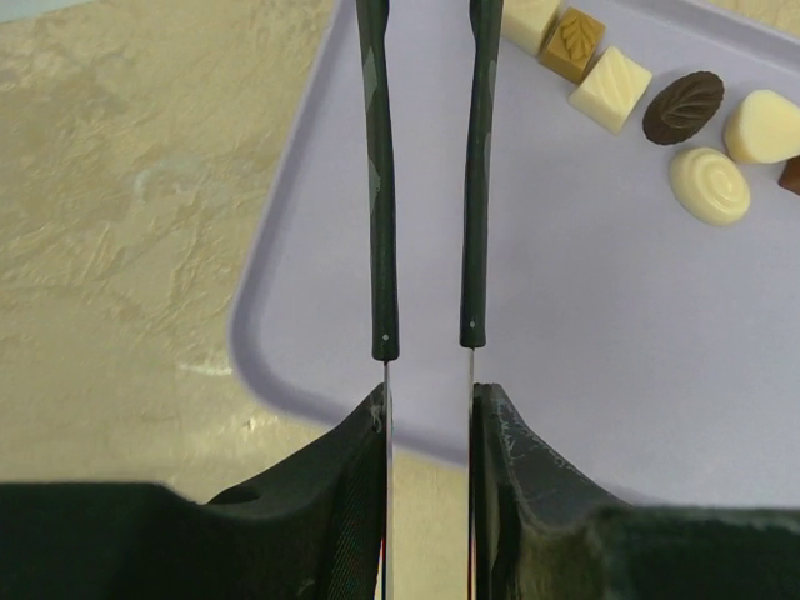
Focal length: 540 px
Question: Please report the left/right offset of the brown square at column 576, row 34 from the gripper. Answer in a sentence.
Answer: The side offset from the fingertips to the brown square at column 576, row 34 works out to 5.1 cm to the right.

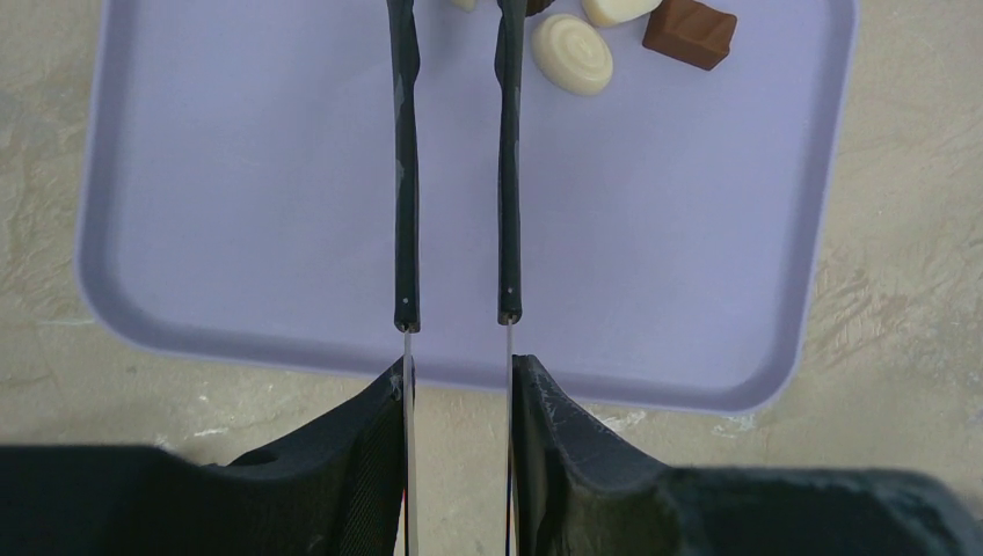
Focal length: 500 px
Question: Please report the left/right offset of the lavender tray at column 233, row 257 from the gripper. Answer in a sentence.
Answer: The side offset from the fingertips to the lavender tray at column 233, row 257 works out to 10.0 cm to the left.

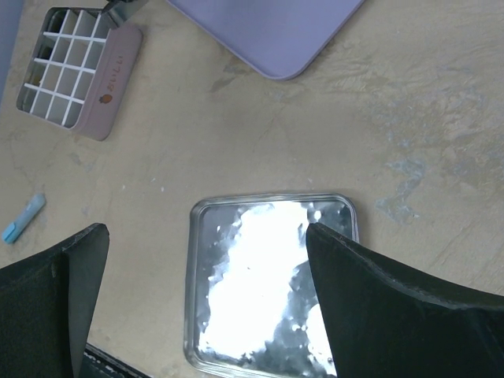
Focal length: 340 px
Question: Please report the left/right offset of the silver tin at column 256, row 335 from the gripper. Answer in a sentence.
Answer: The side offset from the fingertips to the silver tin at column 256, row 335 works out to 4.9 cm to the right.

